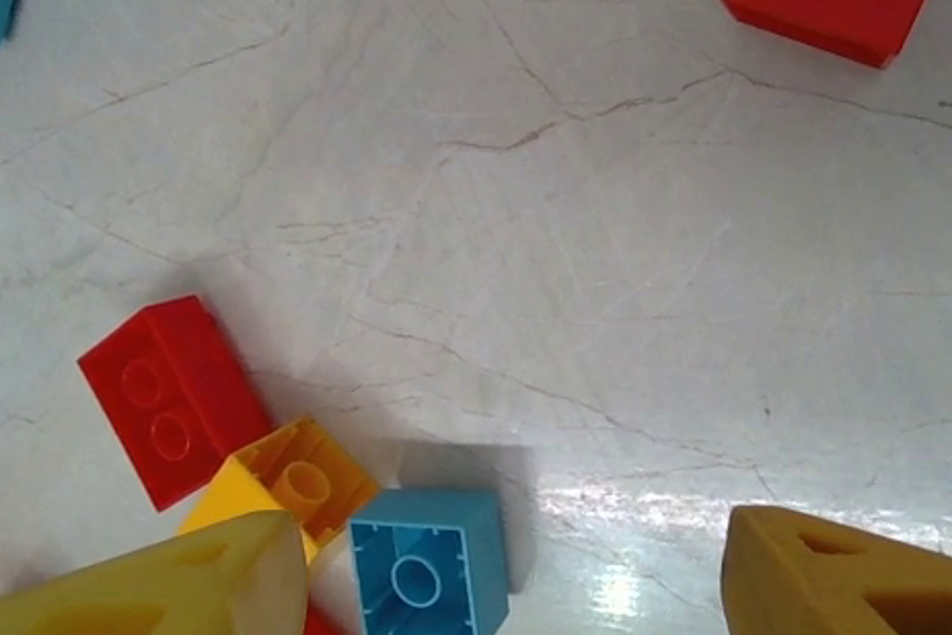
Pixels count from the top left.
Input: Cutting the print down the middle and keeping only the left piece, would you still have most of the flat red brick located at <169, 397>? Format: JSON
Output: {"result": "yes"}
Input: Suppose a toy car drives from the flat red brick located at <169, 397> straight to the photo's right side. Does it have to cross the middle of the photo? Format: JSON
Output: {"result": "yes"}
